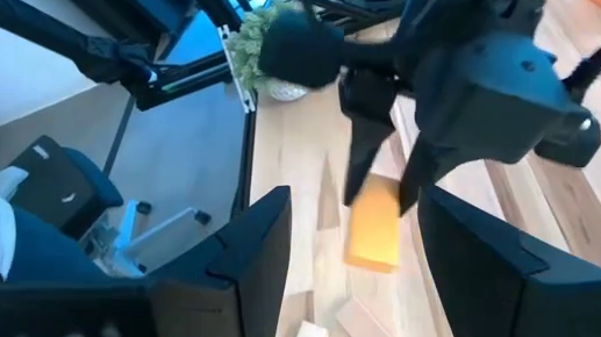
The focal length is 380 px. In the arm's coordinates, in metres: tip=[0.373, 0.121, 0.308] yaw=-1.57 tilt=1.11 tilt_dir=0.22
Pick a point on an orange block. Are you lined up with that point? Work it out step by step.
Orange block: pixel (371, 252)
Spot straight below the gripper: below the image
Error right in the image ≈ -0.028 m
Error up in the image ≈ 0.031 m
Image right, in the arm's axes = (cos(yaw), sin(yaw)) = (cos(-1.57), sin(-1.57)) = (0.001, -1.000)
Image up, in the arm's axes = (-sin(yaw), cos(yaw)) = (1.000, 0.001)
Move = error right · image right + error up · image up = -0.028 · (0.001, -1.000) + 0.031 · (1.000, 0.001) = (0.031, 0.028) m
New position = tip + move = (0.373, 0.121) + (0.031, 0.028) = (0.404, 0.149) m
Distance to move = √(0.031² + 0.028²) = 0.042 m
Lined up (within 0.02 m)? 0.042 ≥ 0.02, so no
